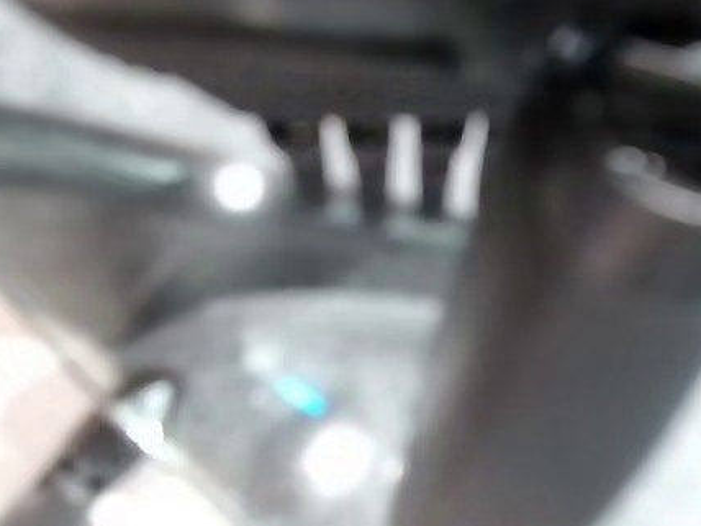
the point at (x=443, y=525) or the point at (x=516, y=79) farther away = The point at (x=443, y=525).
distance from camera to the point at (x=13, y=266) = 25 centimetres.
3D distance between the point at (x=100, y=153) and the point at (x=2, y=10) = 40 centimetres.
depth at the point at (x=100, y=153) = 21 centimetres.
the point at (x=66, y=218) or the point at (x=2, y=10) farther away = The point at (x=2, y=10).
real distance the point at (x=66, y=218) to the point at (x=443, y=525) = 20 centimetres.
